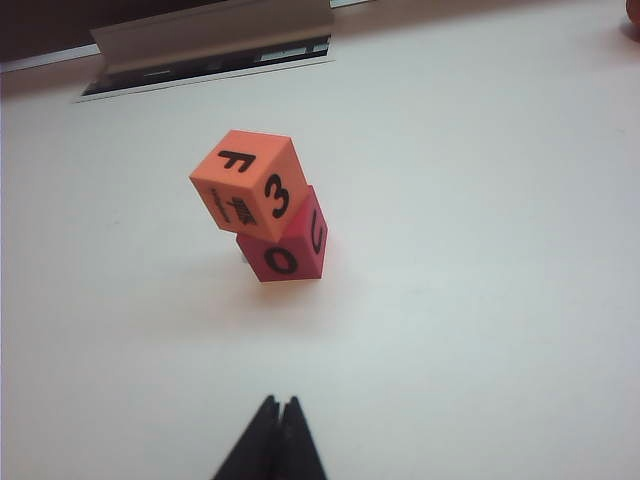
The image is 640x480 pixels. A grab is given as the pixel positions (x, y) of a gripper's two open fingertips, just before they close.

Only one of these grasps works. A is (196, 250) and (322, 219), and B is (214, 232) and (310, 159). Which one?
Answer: B

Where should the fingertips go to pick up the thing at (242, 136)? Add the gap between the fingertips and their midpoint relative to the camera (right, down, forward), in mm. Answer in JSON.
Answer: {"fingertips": [[195, 219], [315, 166]], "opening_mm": 90, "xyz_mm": [-48, -32, 313]}

